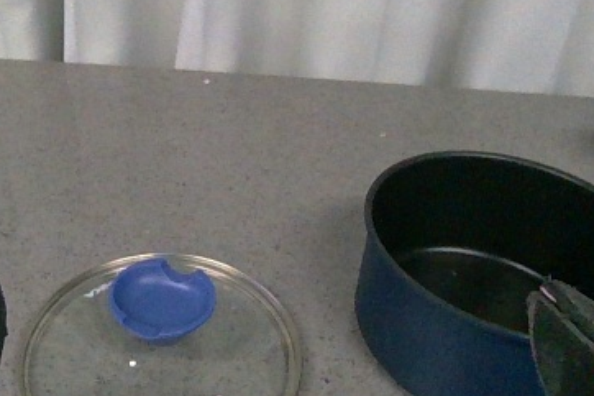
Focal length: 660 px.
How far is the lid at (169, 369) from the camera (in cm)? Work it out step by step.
Real span ≈ 16.6 cm
Edge pixels: (18, 369), (301, 369)
Span in pixels = 301 - 18 = 283 px
Distance from the camera = focal length × real span / span in pixels = 660 × 16.6 / 283 = 38.7 cm
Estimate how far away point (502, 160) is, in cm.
43.5
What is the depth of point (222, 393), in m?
0.375
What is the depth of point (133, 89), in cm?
71.2
